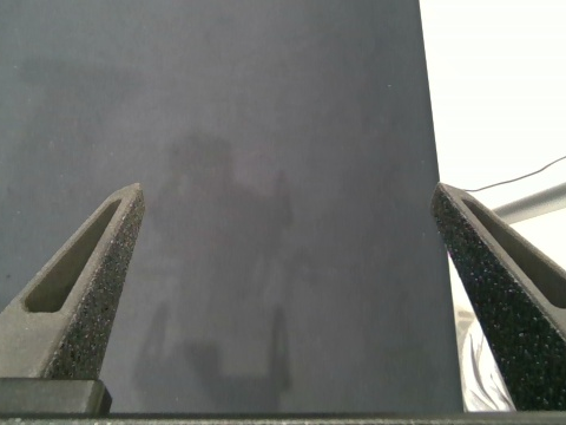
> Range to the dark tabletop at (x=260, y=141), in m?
It's about 0.384 m away.
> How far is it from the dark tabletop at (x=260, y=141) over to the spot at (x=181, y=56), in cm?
11.9 cm or so.
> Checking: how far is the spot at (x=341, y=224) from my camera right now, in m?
The spot at (x=341, y=224) sits about 0.386 m away.
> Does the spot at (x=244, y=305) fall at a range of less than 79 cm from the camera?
yes
